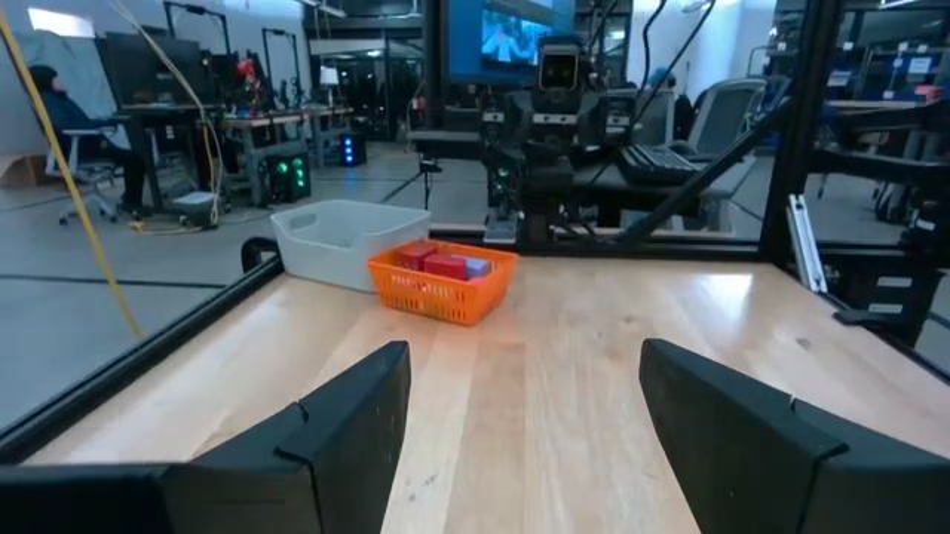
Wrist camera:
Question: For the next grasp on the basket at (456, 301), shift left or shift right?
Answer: Left

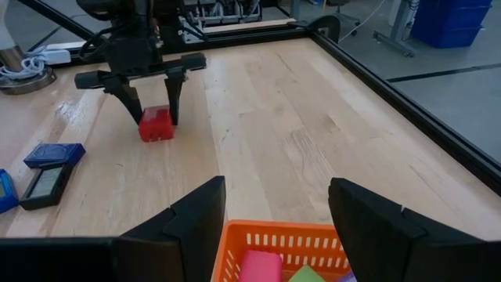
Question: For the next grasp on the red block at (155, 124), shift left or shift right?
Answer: Left

